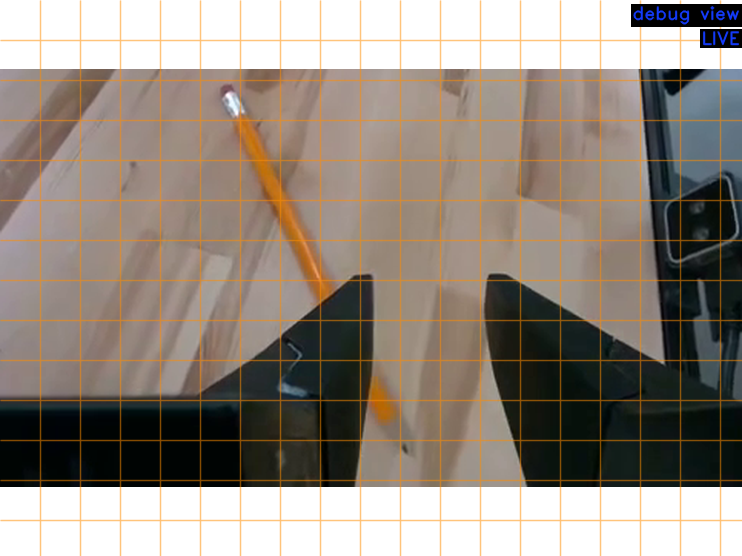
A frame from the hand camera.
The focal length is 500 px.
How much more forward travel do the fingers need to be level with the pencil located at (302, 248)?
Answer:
roughly 0.113 m
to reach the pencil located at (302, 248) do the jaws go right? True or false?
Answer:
false
